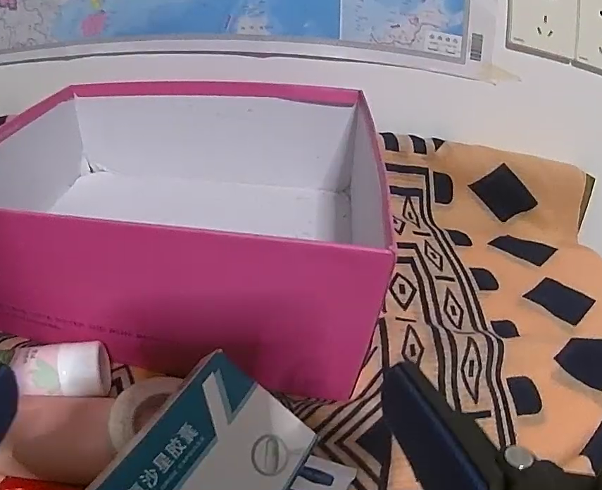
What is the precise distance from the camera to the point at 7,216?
18.0 cm

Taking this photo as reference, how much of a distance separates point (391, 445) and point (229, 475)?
0.096 metres

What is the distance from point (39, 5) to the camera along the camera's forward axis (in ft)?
1.298

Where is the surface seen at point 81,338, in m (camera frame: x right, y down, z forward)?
(-0.128, 0.057, 0.229)

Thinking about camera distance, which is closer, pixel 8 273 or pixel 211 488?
pixel 211 488

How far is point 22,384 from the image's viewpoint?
18.7 centimetres

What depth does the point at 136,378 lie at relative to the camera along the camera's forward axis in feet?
0.763

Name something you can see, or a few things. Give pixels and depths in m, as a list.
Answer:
- cloth-covered counter (531,366): 0.261 m

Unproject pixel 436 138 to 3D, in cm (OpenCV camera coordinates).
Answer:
(15.0, -11.1, 44.2)

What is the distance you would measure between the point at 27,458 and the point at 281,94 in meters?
0.341

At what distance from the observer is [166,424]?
15.4 cm

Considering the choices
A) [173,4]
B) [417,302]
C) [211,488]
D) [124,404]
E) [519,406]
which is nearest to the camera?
[211,488]

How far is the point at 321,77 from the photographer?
1.396ft

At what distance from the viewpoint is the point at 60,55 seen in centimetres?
43.0

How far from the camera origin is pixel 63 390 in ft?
0.635

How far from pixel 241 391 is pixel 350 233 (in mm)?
209

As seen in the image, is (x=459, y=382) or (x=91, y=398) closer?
(x=91, y=398)

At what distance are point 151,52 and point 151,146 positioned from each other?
0.377 feet
